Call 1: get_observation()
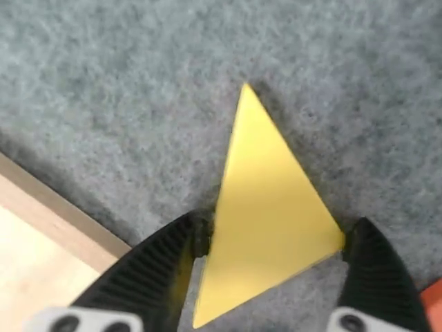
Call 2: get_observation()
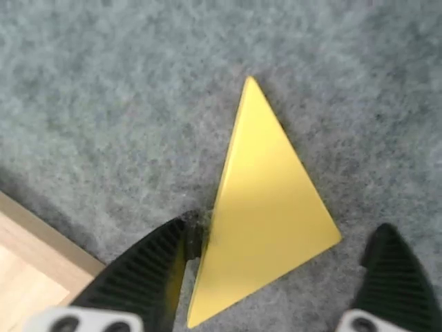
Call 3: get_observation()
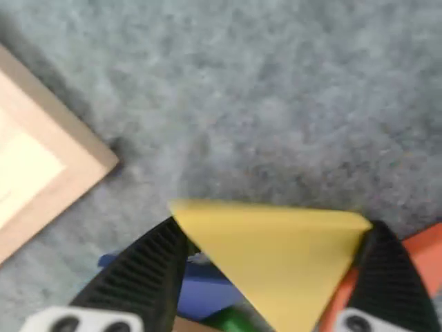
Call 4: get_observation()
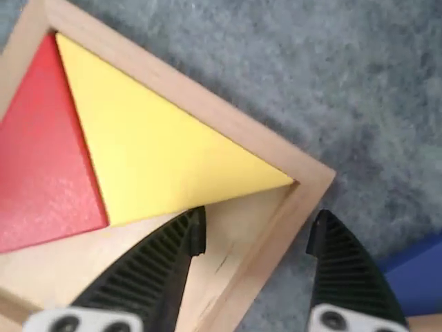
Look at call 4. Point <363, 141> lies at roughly 12 cm from the camera.
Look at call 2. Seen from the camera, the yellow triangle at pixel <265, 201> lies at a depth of 11 cm.
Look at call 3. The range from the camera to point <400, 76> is 9 cm.
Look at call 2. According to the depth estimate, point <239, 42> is 10 cm from the camera.
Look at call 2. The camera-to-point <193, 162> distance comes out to 11 cm.
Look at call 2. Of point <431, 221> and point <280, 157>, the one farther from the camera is point <431, 221>.
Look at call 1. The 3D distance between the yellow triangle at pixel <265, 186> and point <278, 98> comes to 3 cm.
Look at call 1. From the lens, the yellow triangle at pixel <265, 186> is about 11 cm away.
